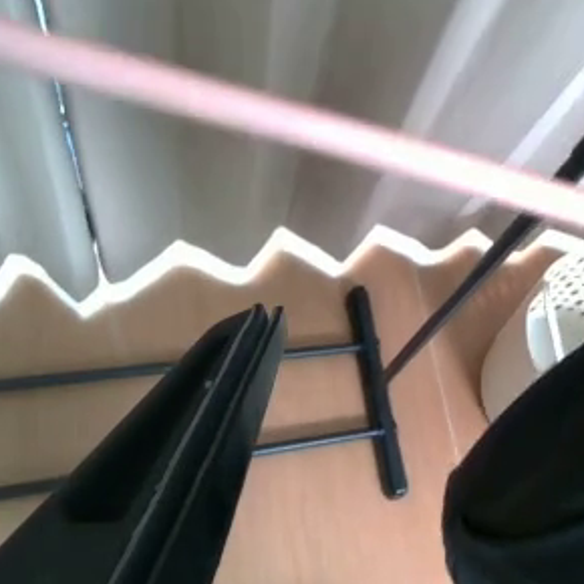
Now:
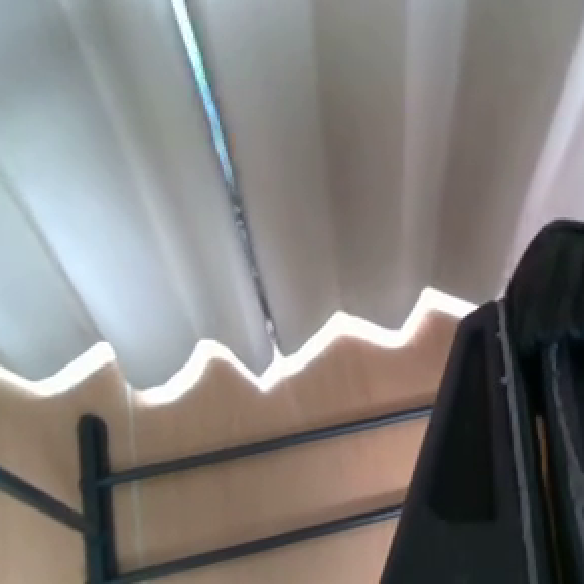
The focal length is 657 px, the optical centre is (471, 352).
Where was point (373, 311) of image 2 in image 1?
[218, 245]
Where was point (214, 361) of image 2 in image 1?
[24, 279]
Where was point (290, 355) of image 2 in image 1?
[119, 282]
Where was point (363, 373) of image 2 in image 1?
[202, 307]
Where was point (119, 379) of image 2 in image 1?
out of view
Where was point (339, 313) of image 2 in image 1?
[179, 241]
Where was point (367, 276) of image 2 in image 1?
[213, 212]
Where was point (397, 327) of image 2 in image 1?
[243, 264]
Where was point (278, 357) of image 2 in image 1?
[104, 282]
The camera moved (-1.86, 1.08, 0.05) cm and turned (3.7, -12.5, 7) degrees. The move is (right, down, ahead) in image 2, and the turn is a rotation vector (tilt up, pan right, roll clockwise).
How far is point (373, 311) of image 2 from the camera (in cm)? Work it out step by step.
Same point in image 1: (218, 245)
Lens distortion: small
Without the rotation = (218, 245) rotated by (-3.7, 12.5, -7) degrees = (365, 314)
Shift in x = 365 - 373 = -8 px, too small to triangulate
Estimated depth: about 112.8 cm
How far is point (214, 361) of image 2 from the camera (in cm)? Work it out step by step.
Same point in image 1: (24, 279)
Lens distortion: small
Without the rotation = (24, 279) rotated by (-3.7, 12.5, -7) degrees = (207, 368)
Shift in x = 207 - 214 = -7 px, too small to triangulate
Estimated depth: about 119.3 cm
